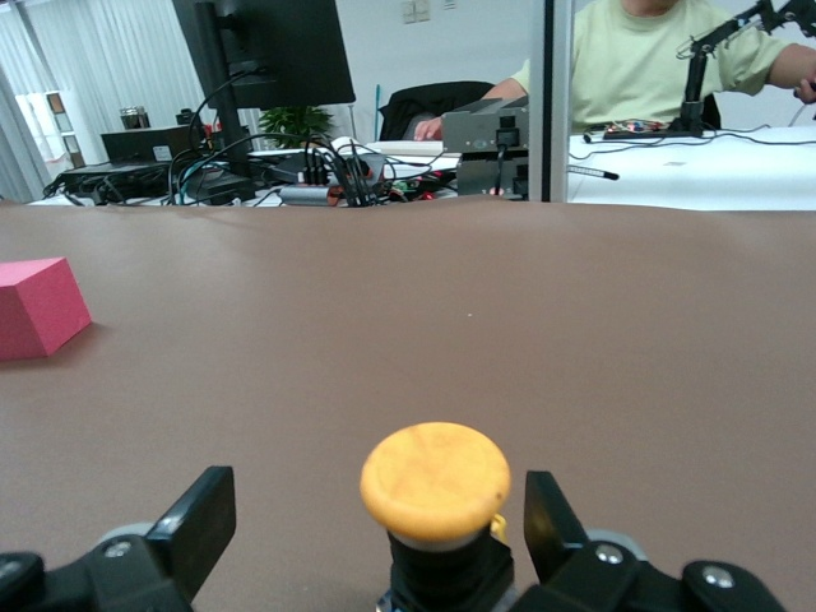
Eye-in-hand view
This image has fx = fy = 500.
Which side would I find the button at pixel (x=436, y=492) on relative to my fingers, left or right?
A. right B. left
A
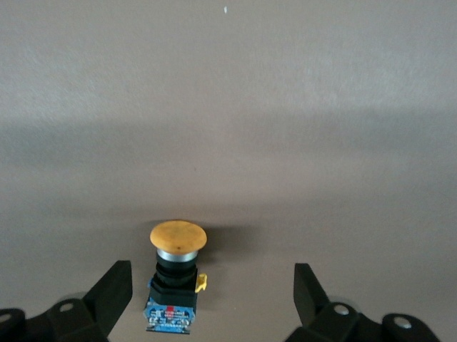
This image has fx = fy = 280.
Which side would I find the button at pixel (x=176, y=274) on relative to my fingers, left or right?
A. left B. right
A
